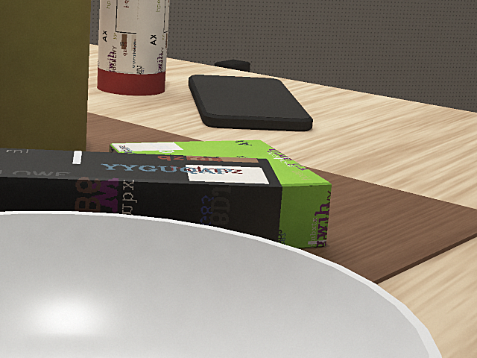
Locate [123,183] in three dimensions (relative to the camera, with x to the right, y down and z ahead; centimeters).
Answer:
(-4.0, 0.1, 37.6)

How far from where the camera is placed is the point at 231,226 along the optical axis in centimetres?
38.4

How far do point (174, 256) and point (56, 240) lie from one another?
0.038 m

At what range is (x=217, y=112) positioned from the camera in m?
0.670

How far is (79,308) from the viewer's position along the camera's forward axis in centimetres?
33.5

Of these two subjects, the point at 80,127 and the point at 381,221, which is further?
the point at 80,127

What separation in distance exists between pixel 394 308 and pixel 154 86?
482 mm

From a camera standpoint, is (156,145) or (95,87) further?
(95,87)

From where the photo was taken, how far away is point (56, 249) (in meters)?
0.344

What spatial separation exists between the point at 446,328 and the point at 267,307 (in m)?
0.089

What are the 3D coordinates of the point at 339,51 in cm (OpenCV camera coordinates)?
(33.1, -41.9, 358.8)

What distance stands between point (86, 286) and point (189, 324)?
0.036m

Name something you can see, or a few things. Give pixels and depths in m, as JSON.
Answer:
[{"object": "phone", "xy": [247, 104], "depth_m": 0.704}]

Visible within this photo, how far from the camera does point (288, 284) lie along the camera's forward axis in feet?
1.065

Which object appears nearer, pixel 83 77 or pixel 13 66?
pixel 13 66

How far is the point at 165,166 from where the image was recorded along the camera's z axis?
395mm

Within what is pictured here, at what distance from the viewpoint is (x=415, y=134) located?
68.8 cm

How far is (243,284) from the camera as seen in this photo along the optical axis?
332 mm
